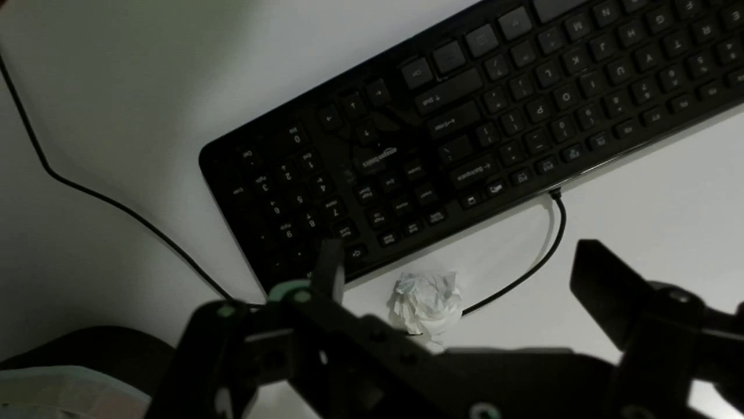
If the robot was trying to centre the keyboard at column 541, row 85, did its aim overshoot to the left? Yes
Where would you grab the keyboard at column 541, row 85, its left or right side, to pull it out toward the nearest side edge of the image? Right
